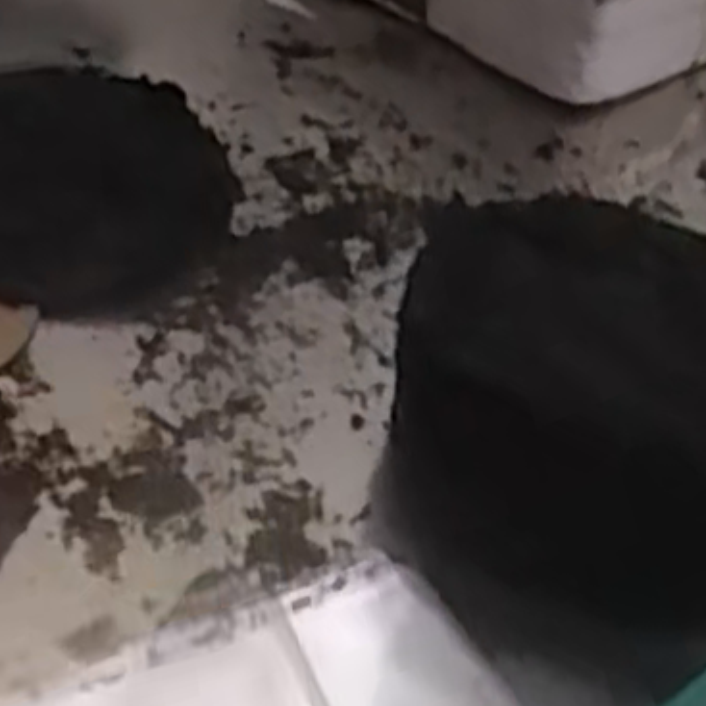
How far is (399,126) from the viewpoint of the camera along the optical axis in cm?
84.6

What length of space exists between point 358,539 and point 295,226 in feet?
0.753

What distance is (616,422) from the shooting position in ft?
1.752

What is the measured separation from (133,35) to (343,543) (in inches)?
31.29

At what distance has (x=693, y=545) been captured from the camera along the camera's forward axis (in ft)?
1.831

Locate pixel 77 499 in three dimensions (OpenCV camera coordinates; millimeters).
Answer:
(-119, 63, 587)

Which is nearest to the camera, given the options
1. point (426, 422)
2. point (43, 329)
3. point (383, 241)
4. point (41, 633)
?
point (41, 633)

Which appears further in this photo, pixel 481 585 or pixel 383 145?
pixel 383 145

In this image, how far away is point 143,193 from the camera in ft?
2.520

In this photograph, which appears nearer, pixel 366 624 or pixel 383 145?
pixel 366 624

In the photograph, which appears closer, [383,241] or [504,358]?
[504,358]

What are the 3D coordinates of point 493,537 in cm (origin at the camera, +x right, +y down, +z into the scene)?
(5.7, 7.5, 56.2)

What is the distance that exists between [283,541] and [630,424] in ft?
0.513

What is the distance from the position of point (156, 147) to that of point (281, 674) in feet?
1.194

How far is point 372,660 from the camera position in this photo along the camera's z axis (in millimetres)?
536

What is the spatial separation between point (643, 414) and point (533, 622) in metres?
0.107

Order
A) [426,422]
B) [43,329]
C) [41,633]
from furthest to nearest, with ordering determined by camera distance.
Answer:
1. [43,329]
2. [426,422]
3. [41,633]

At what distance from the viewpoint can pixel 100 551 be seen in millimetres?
569

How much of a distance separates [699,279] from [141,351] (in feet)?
0.885

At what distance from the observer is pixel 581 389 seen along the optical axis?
21.43 inches

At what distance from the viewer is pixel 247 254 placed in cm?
73.7

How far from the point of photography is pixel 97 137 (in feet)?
2.564

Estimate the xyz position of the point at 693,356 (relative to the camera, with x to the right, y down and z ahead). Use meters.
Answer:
(0.140, 0.001, 0.567)
